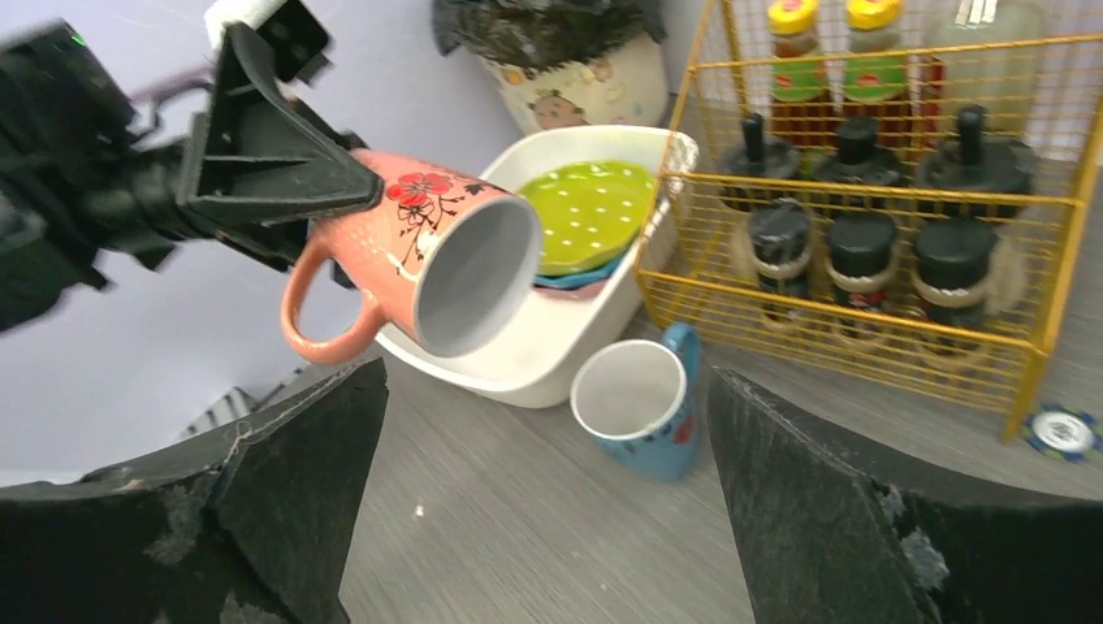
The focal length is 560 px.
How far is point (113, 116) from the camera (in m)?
0.290
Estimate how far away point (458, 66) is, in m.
0.798
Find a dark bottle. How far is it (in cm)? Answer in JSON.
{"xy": [863, 163], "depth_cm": 36.9}
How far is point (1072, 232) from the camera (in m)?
0.293
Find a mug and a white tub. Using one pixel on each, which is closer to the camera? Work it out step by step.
Mug: pixel (457, 280), depth ≈ 26.8 cm
White tub: pixel (557, 319), depth ≈ 61.0 cm
Depths: 26.8 < 61.0
Answer: mug
